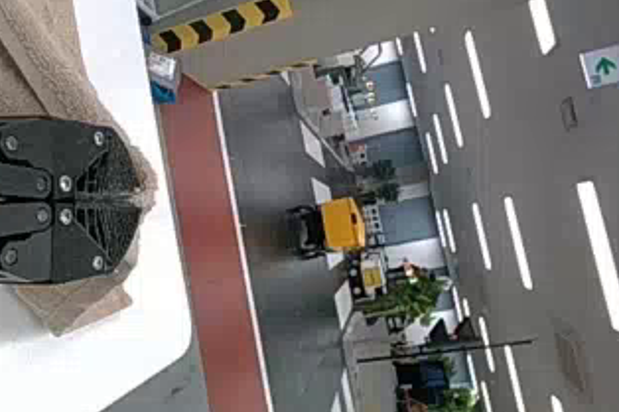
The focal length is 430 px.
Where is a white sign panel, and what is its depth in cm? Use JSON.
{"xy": [588, 75], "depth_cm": 261.0}
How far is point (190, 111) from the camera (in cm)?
274.7
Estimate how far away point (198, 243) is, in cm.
244.7
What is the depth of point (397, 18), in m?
2.505
